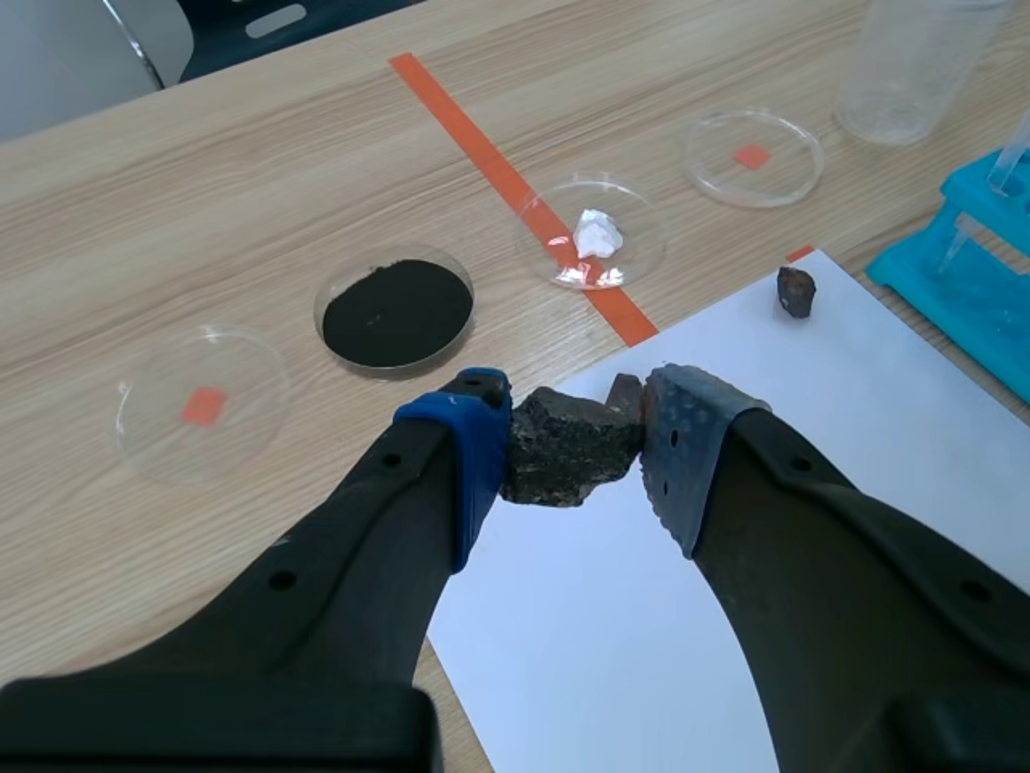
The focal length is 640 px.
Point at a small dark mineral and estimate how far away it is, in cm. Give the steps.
Location: (795, 285)
Edges: (796, 269), (796, 318)
Size in the image = 318 − 269 = 49 px
Real size ≈ 2.6 cm
Distance = focal length × real size ÷ size in the image = 640 × 2.6 ÷ 49 = 34.0 cm
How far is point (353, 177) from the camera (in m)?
0.420
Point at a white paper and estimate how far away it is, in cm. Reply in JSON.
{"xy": [591, 656], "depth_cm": 25.9}
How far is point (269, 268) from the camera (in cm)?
38.0
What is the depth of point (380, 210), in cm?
40.3
